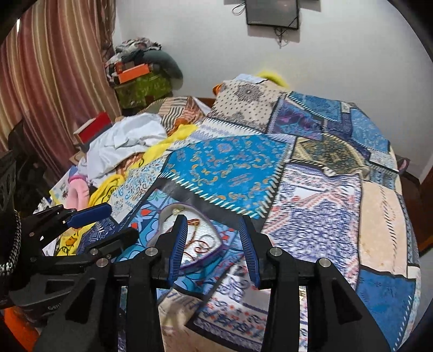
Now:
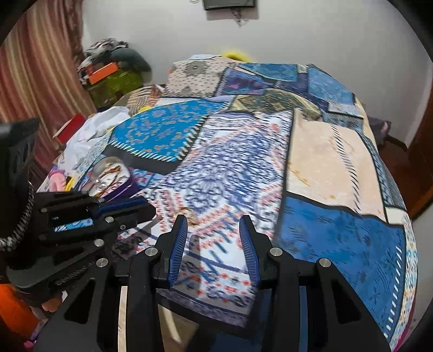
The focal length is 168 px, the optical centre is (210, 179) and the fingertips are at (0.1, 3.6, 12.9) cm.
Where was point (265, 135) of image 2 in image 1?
[347, 209]
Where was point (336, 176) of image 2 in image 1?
[385, 245]
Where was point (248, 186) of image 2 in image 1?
[340, 263]
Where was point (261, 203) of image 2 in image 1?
[347, 277]
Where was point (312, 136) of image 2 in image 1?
[371, 203]
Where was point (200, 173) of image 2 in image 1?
[306, 250]
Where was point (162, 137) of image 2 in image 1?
[238, 184]
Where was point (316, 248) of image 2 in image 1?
[371, 304]
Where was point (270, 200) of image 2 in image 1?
[352, 274]
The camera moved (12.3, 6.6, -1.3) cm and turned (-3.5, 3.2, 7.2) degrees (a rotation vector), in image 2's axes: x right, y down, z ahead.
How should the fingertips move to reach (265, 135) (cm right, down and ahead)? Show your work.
In image 1: (347, 209)
Lens distortion: too large to triangulate
Depth ≈ 20.9 cm
Right of the camera ≈ 7.2 cm
Down from the camera ≈ -5.8 cm
Offset = (right, down, depth) − fingertips = (7.2, -5.8, 20.9) − (0.1, 3.6, 12.9) = (7.1, -9.4, 8.0) cm
Between the fingers? no
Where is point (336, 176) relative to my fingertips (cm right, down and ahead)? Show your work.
In image 1: (385, 245)
Lens distortion: too large to triangulate
Depth ≈ 17.3 cm
Right of the camera ≈ 16.4 cm
Down from the camera ≈ -0.4 cm
Offset = (right, down, depth) − fingertips = (16.4, -0.4, 17.3) − (0.1, 3.6, 12.9) = (16.3, -4.0, 4.4) cm
Between the fingers? no
